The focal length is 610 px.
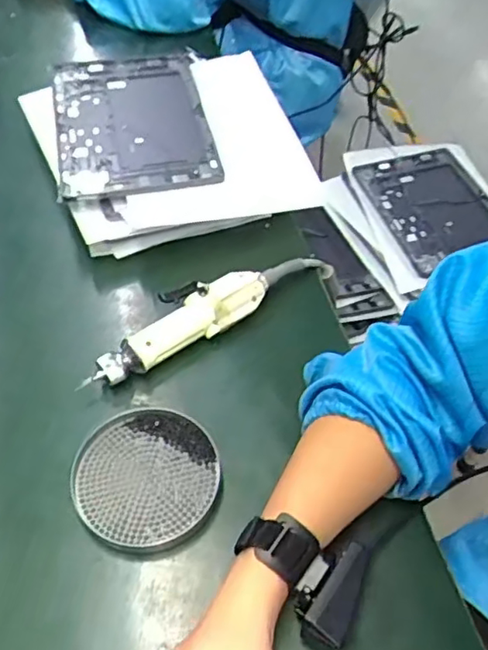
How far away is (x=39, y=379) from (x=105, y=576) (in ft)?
0.643

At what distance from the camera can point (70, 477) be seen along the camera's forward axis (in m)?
0.486

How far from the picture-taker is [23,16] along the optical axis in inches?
36.69

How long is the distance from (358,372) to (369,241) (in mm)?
437

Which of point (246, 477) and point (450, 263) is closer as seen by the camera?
point (450, 263)

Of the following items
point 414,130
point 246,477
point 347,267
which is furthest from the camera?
point 414,130

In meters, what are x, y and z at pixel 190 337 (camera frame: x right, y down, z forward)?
(-0.049, 0.011, 0.552)

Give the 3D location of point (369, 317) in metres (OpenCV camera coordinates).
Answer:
(0.168, -0.010, 0.812)

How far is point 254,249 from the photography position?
2.218 ft

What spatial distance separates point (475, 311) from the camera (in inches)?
16.46

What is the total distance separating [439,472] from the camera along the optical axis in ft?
1.437

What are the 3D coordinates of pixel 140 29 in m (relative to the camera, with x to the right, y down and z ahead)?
(-0.150, -0.431, 0.896)

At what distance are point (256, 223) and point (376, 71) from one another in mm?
816

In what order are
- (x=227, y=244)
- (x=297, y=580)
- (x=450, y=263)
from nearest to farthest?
1. (x=297, y=580)
2. (x=450, y=263)
3. (x=227, y=244)

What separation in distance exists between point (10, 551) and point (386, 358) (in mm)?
315

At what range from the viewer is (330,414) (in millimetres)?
465

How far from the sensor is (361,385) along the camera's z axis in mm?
439

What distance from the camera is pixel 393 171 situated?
37.76 inches

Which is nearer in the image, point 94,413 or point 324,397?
point 324,397

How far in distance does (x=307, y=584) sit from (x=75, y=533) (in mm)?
178

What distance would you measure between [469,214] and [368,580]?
60.3 centimetres

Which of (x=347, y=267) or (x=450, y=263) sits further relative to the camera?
(x=347, y=267)

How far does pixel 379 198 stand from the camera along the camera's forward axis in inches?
36.14
